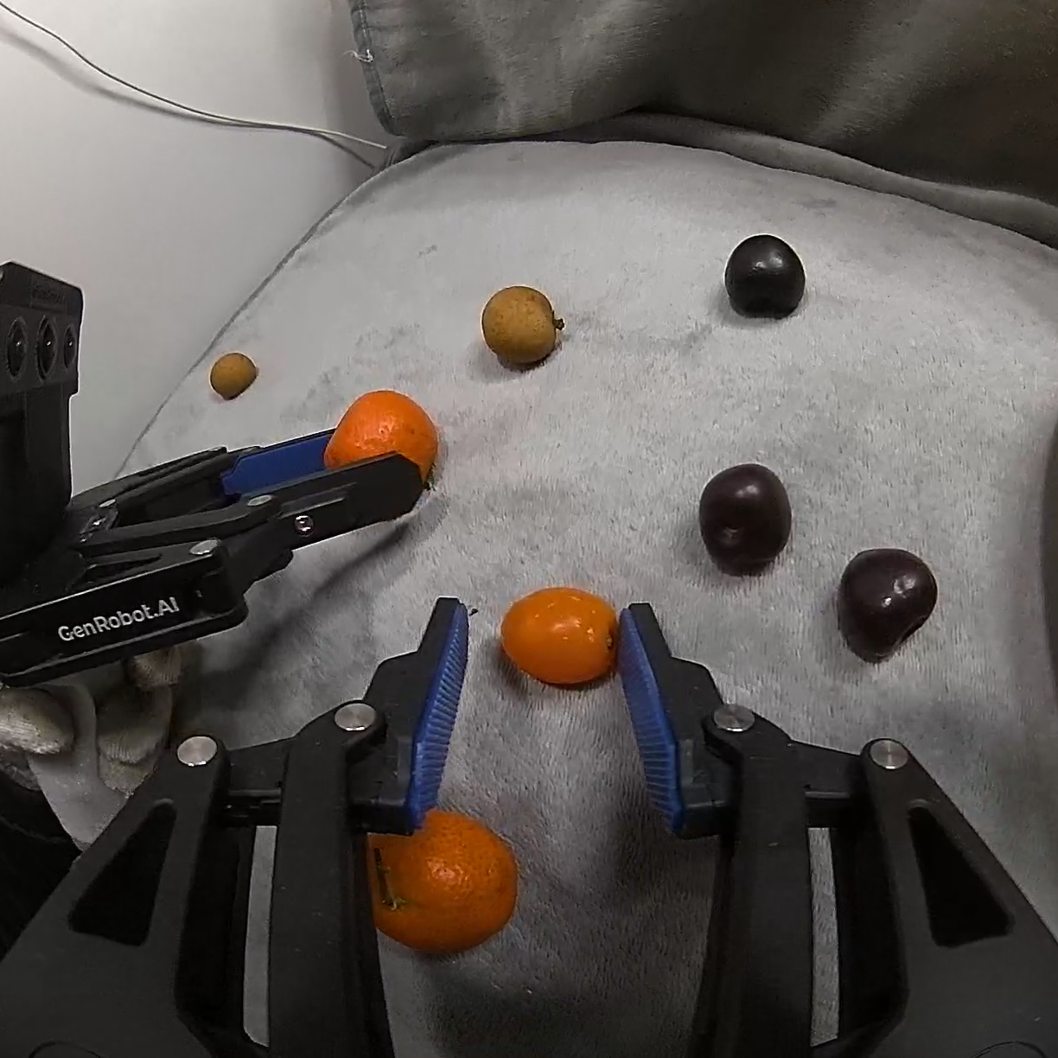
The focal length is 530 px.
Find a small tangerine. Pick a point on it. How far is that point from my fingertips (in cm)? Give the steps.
Where the fingertips would meet: at (542, 628), depth ≈ 12.9 cm
Small tangerine: at (560, 634), depth ≈ 11.8 cm
Ahead = object depth - fingertip depth = 11.8 - 12.9 = -1.1 cm
Right of the fingertips ≈ 0.4 cm
Down from the fingertips ≈ -0.1 cm
Distance = sqrt(ahead^2 + right^2 + down^2) = sqrt((-1.1)^2 + 0.4^2 + (-0.1)^2) = 1.2 cm
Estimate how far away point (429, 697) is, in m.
0.083
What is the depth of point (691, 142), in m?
0.229
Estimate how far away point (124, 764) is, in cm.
12.4
